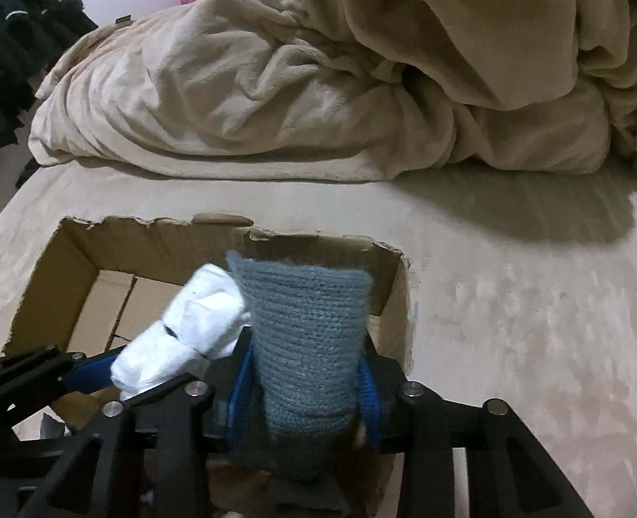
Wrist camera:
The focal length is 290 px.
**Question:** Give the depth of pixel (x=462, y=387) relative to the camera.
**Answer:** around 147 millimetres

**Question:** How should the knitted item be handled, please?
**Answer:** Gently, without snagging the knit.

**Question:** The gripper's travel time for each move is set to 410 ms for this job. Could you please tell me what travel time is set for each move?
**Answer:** 410 ms

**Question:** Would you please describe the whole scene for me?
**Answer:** A black gripper with blue pads is holding a grey-blue knitted item over an open cardboard box. A bundled white item is also by the box, which sits on a light beige surface. A rumpled beige blanket lies behind it.

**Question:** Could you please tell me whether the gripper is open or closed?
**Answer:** The gripper is partly open, with its jaws on either side of a knitted item.

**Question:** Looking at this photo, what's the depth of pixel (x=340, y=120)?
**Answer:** around 238 millimetres

